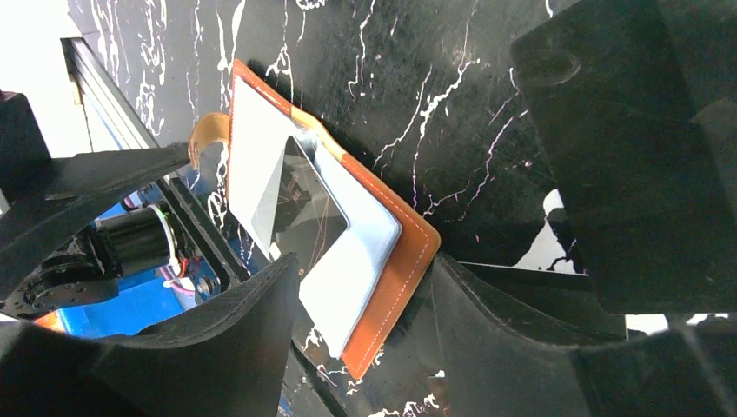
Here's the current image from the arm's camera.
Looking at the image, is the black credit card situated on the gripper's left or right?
left
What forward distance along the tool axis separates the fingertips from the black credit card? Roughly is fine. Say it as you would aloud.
three centimetres
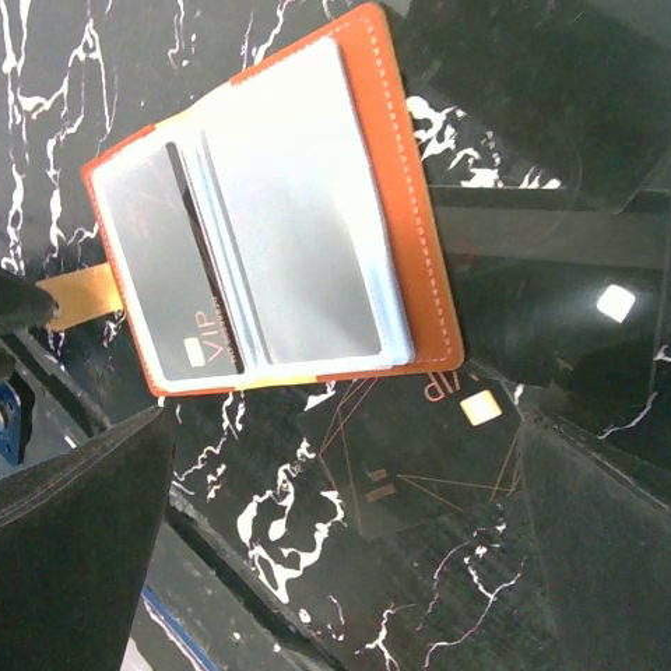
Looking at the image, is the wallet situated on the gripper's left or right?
left
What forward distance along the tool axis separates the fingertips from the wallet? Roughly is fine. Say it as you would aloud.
eight centimetres
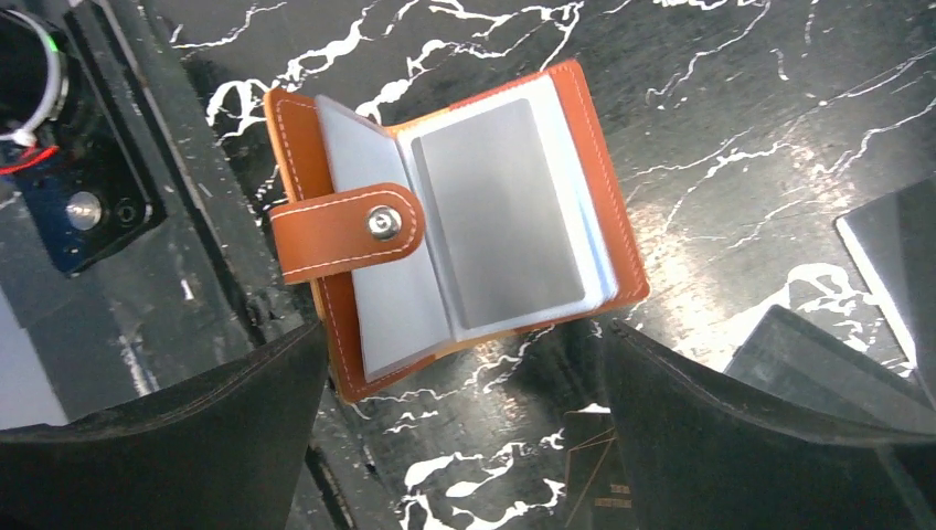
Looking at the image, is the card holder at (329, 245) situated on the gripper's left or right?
left
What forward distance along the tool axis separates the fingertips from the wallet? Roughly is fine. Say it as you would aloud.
six centimetres
